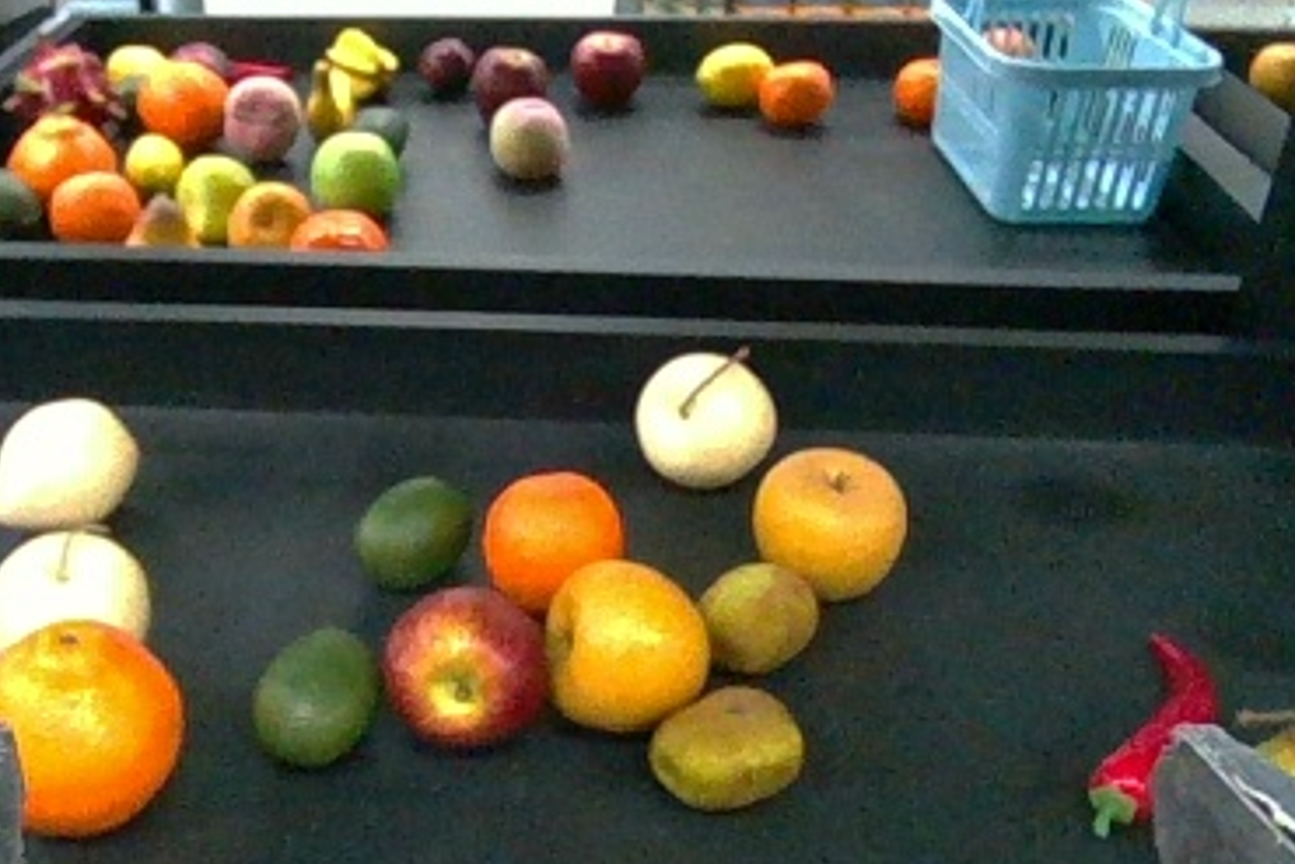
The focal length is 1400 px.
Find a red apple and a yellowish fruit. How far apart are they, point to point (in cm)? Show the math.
Red apple: at (463, 669), depth ≈ 68.9 cm
Yellowish fruit: at (628, 638), depth ≈ 68.6 cm
Gap across the image ≈ 8.2 cm
Depth gap = 68.9 − 68.6 = 0.3 cm
Straight-line distance = √(gap across the image² + depth gap²) = √(8.2² + 0.3²) = 8.2 cm
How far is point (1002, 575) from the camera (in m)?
0.827
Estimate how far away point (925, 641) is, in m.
0.776
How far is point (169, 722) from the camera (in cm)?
64.8
